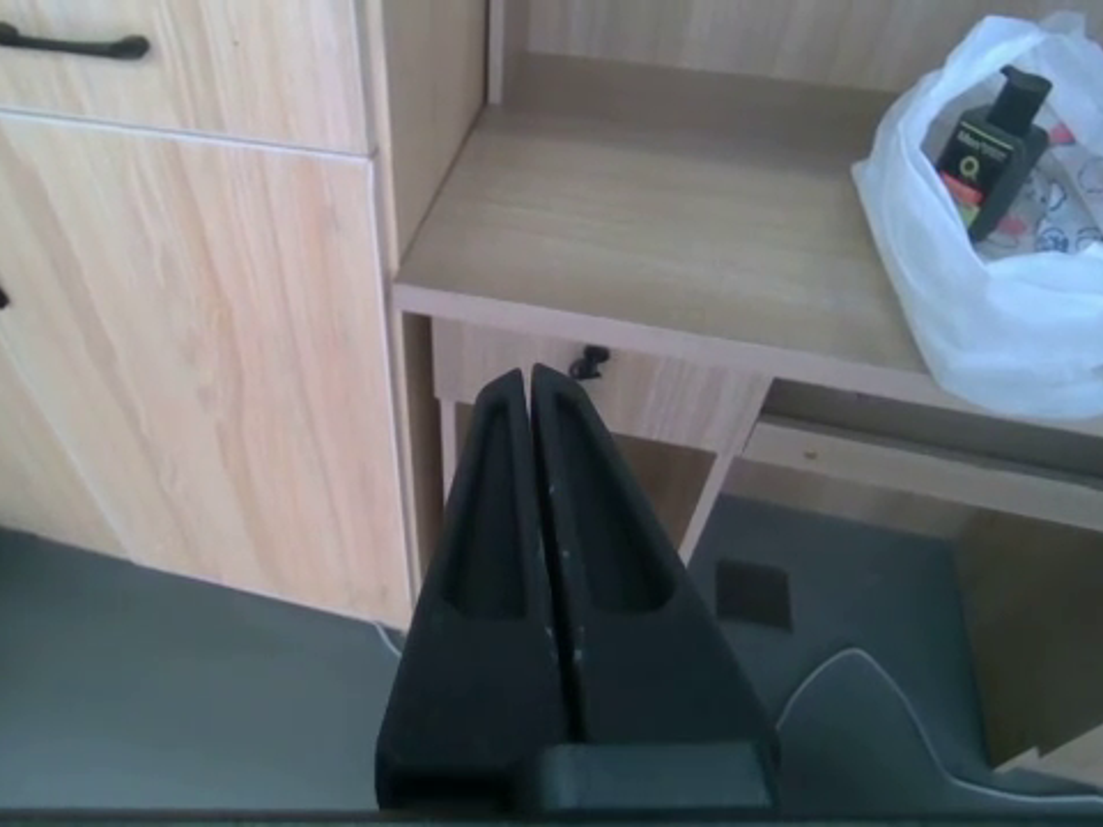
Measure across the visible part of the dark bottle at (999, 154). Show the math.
Actual span ≈ 5.5 cm
Edges: (956, 128), (1027, 171)
Span in pixels = √((1027 − 956)² + (171 − 128)²) = 83 px
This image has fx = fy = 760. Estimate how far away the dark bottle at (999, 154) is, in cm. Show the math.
Depth = focal length × actual span ÷ span in pixels = 760 × 5.5 ÷ 83 = 50.4 cm
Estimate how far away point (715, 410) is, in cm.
56.6
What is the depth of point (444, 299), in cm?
53.8
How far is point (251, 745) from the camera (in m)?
0.881
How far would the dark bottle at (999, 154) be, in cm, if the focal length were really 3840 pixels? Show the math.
Depth = focal length × actual span ÷ span in pixels = 3840 × 5.5 ÷ 83 = 254.5 cm
